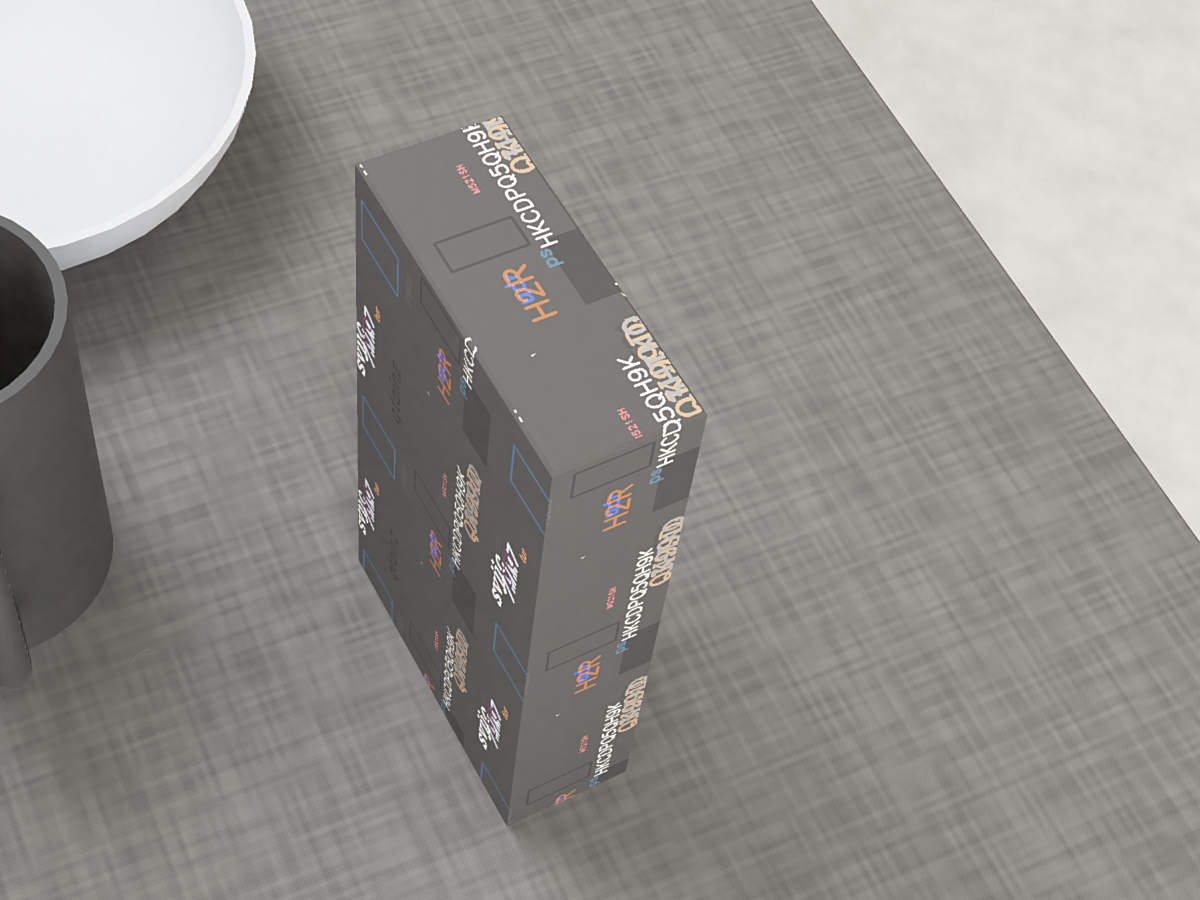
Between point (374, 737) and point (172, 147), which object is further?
point (172, 147)

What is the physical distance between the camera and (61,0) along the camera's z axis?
690 millimetres

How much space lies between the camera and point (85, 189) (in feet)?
2.16

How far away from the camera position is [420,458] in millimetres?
494

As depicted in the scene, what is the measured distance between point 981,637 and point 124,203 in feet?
0.98

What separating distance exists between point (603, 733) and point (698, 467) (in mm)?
117

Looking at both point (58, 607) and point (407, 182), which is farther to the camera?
point (58, 607)

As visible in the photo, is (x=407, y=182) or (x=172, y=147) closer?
(x=407, y=182)

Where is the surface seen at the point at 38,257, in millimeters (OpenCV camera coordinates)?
(-139, -48, 508)

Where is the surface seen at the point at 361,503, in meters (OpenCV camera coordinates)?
(-0.066, 0.015, 0.564)

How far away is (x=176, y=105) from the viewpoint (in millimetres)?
672

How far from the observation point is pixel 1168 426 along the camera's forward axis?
1.58 metres

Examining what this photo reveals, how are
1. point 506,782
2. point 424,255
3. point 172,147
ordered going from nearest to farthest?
point 424,255 → point 506,782 → point 172,147

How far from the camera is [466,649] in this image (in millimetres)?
520

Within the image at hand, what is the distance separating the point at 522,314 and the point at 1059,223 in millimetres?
1327

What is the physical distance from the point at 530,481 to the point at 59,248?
0.745 feet

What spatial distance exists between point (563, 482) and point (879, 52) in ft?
4.72

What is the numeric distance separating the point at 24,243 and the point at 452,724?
6.73 inches

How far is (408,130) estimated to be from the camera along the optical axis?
2.267 ft

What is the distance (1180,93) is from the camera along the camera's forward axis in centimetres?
179.3

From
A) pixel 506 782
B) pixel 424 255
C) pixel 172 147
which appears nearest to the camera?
pixel 424 255

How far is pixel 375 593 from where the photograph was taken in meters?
0.59

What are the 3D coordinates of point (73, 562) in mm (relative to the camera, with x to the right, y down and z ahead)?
(-142, 30, 554)
